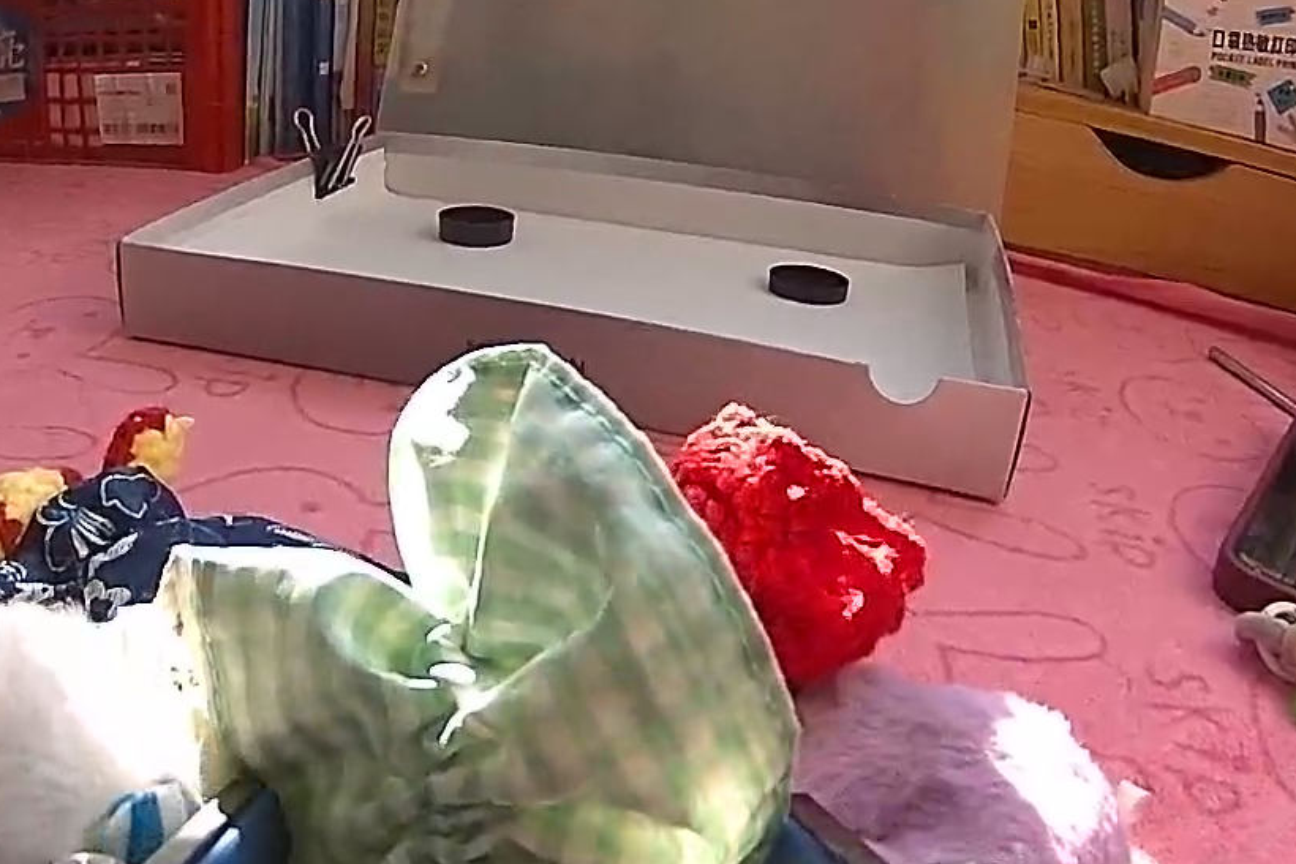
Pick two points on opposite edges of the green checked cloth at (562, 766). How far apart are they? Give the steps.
Physical size ≈ 5.5 cm
Endpoints: (292, 841), (791, 704)
Size in pixels = √((791 - 292)² + (841 - 704)²) = 517 px
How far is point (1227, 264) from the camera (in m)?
0.518
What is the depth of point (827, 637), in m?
0.183
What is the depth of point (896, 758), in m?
0.179
